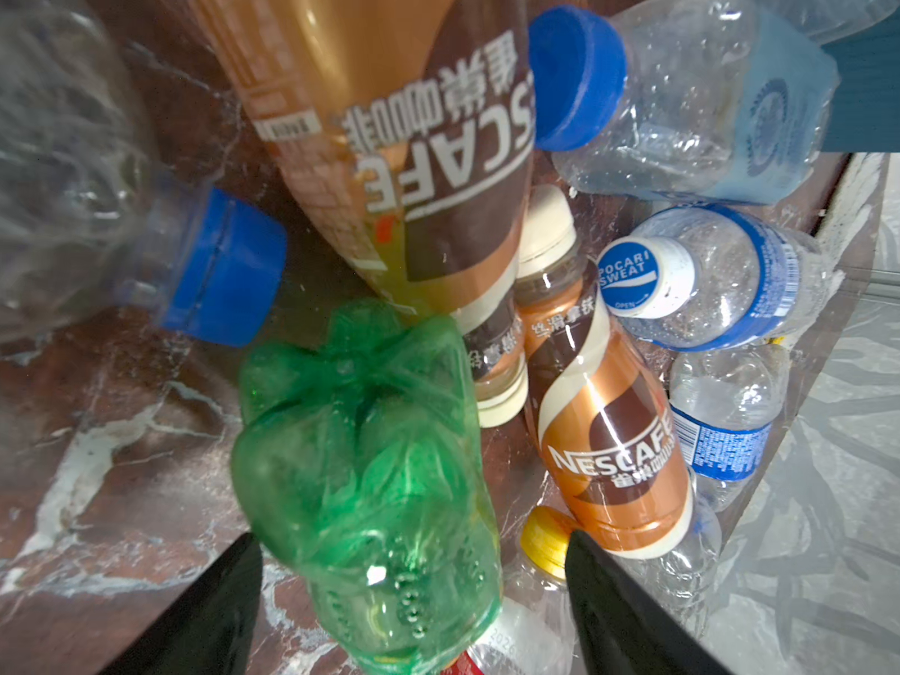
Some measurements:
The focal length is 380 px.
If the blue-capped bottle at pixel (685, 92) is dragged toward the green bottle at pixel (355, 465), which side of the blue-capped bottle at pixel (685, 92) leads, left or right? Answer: Left.
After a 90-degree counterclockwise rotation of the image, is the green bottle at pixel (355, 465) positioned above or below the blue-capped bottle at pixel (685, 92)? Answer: Below.
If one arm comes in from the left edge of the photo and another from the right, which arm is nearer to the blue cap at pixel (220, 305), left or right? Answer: Left.
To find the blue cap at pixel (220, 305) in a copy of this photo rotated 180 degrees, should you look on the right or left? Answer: Right.
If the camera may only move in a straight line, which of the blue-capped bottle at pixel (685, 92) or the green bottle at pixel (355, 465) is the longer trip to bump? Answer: The blue-capped bottle.
